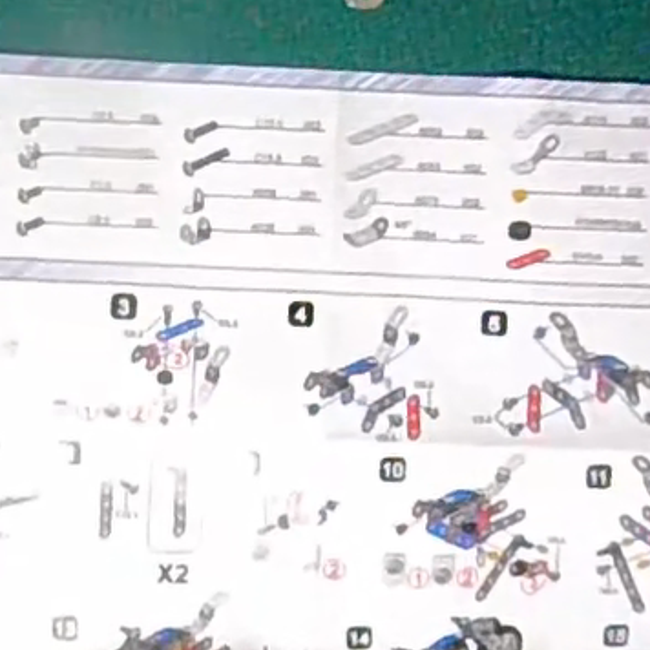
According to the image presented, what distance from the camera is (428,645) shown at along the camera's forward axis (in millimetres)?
251

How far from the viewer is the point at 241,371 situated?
23.3cm

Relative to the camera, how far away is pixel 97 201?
0.23m

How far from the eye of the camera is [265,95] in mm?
227

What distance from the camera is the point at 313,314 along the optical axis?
9.24 inches

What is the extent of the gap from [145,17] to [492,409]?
0.394ft

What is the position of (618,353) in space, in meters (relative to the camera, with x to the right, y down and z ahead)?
(0.067, 0.006, 0.241)

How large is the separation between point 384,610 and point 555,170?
0.11 metres

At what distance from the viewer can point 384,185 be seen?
0.23 metres

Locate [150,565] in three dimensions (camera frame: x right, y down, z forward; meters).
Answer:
(-0.040, 0.055, 0.242)

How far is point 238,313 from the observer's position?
0.762 feet

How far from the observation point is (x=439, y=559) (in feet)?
0.80

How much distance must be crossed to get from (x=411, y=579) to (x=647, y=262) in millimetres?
91

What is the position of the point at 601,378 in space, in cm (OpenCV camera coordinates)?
(6.3, 1.2, 24.2)

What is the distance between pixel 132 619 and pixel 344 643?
0.162 ft

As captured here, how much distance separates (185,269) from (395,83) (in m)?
0.06

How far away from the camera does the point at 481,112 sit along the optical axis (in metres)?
0.23

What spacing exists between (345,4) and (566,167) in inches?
2.43
